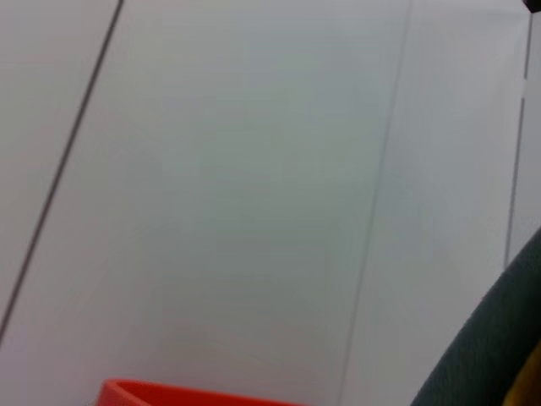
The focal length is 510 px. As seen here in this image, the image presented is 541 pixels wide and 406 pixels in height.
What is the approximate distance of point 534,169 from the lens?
0.947m

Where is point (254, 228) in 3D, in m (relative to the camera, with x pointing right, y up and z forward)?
(-0.010, -0.023, 0.503)

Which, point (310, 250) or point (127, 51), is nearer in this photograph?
point (127, 51)

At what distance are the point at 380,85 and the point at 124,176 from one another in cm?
39.6

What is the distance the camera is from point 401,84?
28.03 inches

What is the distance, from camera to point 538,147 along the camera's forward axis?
96.2cm

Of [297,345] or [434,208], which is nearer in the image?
[297,345]

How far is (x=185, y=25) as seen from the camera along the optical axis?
46.6 centimetres

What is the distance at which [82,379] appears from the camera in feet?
1.258

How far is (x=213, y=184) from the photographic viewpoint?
1.555 feet

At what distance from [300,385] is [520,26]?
2.908 feet

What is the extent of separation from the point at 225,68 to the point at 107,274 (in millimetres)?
224

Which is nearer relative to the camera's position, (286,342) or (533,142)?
(286,342)

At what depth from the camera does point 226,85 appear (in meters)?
0.494

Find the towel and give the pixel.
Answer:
(494, 350)

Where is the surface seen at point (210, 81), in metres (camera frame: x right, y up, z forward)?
(-0.051, 0.115, 0.479)

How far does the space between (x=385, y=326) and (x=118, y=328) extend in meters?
0.353

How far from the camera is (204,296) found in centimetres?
45.9
